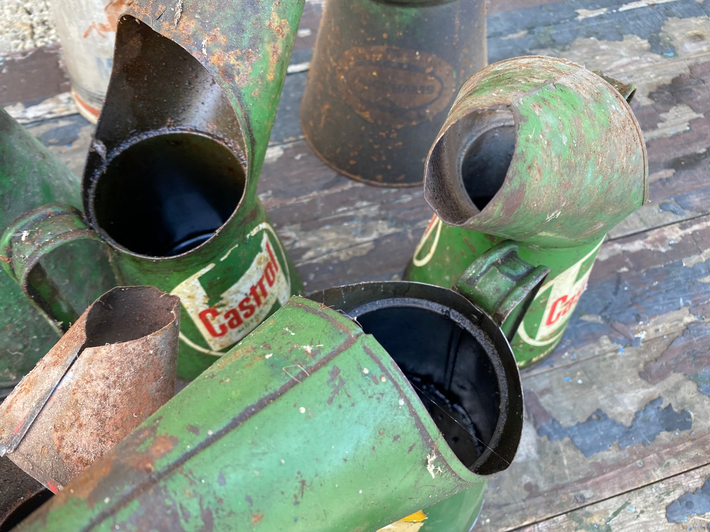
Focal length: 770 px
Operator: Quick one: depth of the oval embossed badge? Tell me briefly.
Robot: The depth of the oval embossed badge is 62.1 centimeters.
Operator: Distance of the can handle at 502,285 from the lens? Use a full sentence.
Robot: Relative to the camera, the can handle at 502,285 sits at a depth of 43.0 centimeters.
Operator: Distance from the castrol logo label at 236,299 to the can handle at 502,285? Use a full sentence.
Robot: The distance from the can handle at 502,285 to the castrol logo label at 236,299 is 18.5 centimeters.
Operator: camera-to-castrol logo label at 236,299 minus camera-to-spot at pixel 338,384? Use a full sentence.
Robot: The range offset of the castrol logo label at 236,299 beyond the spot at pixel 338,384 is 17.4 centimeters.
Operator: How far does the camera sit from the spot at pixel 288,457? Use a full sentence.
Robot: The estimated depth of the spot at pixel 288,457 from the camera is 33.7 centimeters.
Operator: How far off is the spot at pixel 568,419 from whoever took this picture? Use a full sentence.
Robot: The distance from the camera to the spot at pixel 568,419 comes out to 58.9 centimeters.
